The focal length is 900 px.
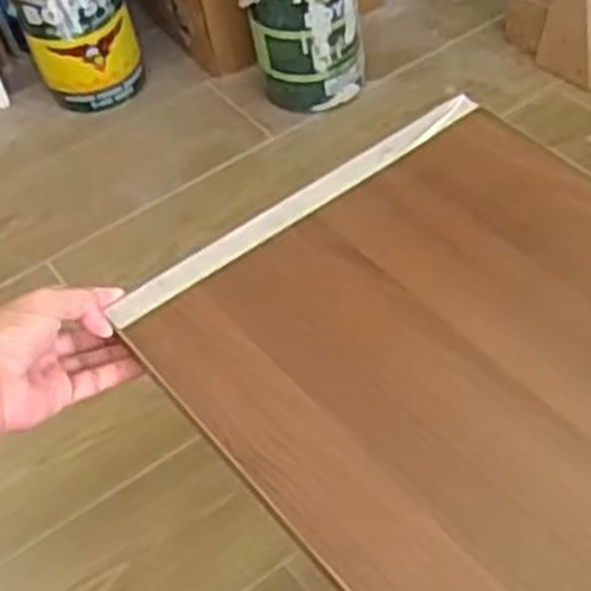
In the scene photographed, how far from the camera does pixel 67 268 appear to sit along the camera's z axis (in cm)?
124.6

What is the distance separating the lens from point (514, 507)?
0.489 meters

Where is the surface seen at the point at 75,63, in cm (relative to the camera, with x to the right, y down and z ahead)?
(-31.4, -33.1, 137.4)

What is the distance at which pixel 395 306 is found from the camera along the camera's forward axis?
1.963ft

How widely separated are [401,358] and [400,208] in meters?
0.137

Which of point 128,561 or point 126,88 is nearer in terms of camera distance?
point 128,561

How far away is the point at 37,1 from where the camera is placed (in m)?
1.323

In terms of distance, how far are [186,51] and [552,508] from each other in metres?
1.206

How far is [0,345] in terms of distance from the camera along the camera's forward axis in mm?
535

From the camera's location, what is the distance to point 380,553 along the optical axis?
18.99 inches

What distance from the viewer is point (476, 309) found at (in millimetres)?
584

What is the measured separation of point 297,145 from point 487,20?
1.250 feet

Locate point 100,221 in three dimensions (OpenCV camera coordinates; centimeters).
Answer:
(-27.2, -10.2, 131.4)

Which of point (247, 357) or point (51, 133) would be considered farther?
point (51, 133)

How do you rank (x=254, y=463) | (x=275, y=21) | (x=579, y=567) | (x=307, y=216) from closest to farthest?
(x=579, y=567), (x=254, y=463), (x=307, y=216), (x=275, y=21)

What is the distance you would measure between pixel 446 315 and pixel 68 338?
0.264 meters

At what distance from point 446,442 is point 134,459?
60.3 centimetres

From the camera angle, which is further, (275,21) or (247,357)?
(275,21)

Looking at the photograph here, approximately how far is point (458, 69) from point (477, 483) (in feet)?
3.263

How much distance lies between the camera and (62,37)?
53.08 inches

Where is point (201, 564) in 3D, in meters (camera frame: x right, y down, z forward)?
(-0.100, 0.285, 0.947)

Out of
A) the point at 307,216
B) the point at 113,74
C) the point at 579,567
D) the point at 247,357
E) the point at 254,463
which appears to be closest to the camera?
the point at 579,567

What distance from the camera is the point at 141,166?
1376mm
